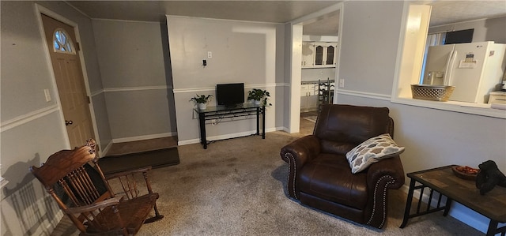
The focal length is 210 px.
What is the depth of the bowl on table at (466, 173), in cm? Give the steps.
Edge pixels: (451, 168), (477, 175)
Real span ≈ 20.7 cm
Span in pixels = √((477 - 451)² + (175 - 168)²) = 27 px
Distance = focal length · real span / span in pixels = 210 · 20.7 / 27 = 161.0 cm
